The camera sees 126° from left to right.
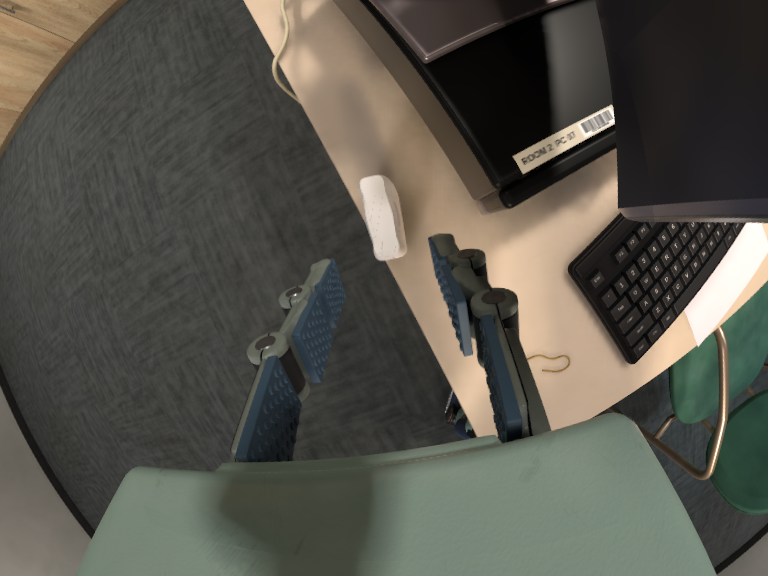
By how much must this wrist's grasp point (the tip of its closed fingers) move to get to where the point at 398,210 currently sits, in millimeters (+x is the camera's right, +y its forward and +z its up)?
(11, 96, 59)

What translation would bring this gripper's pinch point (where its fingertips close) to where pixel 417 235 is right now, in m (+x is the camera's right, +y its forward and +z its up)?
(0.031, 0.156, 0.048)

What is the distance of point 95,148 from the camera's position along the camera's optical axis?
43.57 inches

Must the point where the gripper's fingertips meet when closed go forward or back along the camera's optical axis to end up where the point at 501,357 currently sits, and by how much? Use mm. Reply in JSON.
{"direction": "back", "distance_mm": 85}

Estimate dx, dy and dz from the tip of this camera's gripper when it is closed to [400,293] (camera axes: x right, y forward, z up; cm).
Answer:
(5.1, 91.7, -1.9)

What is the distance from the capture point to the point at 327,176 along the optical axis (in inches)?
41.32

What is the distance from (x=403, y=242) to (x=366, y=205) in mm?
44

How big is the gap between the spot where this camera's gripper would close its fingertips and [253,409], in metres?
0.097

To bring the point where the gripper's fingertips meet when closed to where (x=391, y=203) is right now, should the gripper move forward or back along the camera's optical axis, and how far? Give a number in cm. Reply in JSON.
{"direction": "forward", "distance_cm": 7.6}

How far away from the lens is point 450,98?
0.212m

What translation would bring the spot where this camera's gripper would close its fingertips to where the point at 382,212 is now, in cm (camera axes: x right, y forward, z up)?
(-0.2, 7.4, 5.2)

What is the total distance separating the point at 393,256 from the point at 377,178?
59 millimetres

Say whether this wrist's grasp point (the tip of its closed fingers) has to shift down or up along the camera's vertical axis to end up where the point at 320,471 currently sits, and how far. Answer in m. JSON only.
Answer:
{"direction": "down", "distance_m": 0.030}

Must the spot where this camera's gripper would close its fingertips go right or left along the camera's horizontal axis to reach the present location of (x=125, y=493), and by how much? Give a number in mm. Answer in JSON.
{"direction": "left", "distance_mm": 49}

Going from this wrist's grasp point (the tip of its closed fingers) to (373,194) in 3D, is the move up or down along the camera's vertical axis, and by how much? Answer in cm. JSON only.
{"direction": "up", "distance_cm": 6.4}

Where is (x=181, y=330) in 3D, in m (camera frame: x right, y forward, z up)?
(-0.785, 1.185, -0.165)

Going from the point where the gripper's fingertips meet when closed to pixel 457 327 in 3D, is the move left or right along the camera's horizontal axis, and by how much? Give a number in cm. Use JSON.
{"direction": "right", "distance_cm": 2.6}

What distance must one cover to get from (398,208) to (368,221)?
3.7 centimetres

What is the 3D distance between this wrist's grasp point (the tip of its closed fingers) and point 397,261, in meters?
0.164

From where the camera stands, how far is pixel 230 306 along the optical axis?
1148 millimetres
